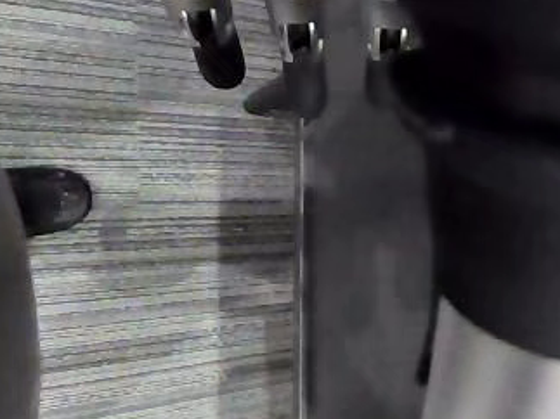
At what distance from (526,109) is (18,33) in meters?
0.577

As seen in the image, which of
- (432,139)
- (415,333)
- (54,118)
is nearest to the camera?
(432,139)

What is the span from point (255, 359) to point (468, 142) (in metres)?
0.633

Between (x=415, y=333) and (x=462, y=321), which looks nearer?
(x=462, y=321)

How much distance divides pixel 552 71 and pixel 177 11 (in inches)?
4.79

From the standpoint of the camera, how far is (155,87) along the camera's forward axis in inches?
22.96

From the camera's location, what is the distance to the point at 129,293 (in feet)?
1.971

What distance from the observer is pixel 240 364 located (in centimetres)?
65.5

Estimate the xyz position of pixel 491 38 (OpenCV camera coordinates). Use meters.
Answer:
(0.025, -0.020, 0.058)

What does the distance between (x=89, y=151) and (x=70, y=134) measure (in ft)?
0.079

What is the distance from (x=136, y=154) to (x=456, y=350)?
0.542 metres

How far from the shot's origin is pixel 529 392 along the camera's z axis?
7.1 centimetres

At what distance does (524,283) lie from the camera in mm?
63

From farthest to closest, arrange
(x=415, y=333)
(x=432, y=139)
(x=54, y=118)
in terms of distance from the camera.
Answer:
1. (x=54, y=118)
2. (x=415, y=333)
3. (x=432, y=139)

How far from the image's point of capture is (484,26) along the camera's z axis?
58 millimetres

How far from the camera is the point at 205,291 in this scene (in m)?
0.630

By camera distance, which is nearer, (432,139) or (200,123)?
(432,139)

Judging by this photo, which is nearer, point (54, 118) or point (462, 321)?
point (462, 321)

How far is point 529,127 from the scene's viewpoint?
5.6 cm

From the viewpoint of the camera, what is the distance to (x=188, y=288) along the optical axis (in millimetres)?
622

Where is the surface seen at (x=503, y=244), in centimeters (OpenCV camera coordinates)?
(2.8, 0.5, 6.3)

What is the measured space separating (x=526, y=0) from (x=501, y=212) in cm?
2.5

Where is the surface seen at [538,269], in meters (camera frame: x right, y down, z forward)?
(0.032, 0.008, 0.061)
